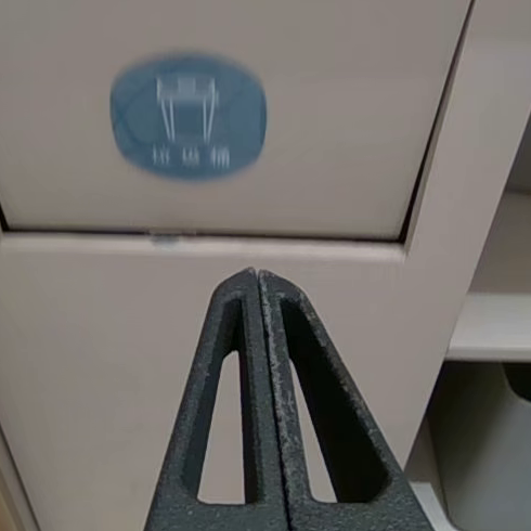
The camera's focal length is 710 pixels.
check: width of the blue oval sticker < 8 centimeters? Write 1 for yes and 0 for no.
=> 0
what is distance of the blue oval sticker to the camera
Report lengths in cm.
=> 44.9
